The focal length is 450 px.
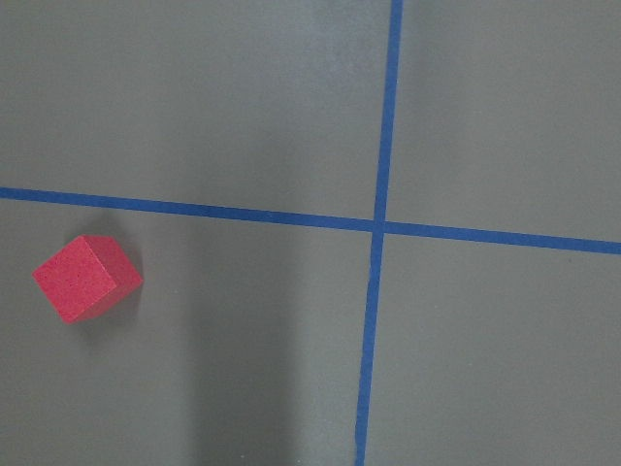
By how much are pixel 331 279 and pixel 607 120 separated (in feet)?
0.88

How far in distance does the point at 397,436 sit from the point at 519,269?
0.17 m

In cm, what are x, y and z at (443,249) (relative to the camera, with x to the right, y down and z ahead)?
(11.3, 1.5, 37.9)

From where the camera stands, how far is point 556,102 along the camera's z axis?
37.5 centimetres

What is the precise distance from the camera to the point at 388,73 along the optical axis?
1.253 feet

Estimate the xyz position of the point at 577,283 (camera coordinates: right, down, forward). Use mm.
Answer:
(223, 44, 373)

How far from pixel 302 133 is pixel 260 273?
0.13 m

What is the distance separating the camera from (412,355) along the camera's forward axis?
379mm

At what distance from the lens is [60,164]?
0.40 meters

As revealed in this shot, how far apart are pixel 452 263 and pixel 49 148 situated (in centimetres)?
36.6

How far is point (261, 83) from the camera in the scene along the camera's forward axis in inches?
15.24

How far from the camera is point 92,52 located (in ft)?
1.29

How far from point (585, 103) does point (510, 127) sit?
65mm

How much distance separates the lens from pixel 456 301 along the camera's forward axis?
37.8cm

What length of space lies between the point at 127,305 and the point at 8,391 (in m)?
0.13

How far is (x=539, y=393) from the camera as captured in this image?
0.37m

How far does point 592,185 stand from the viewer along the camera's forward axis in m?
0.37

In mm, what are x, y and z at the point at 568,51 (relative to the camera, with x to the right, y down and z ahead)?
(216, -151, 375)
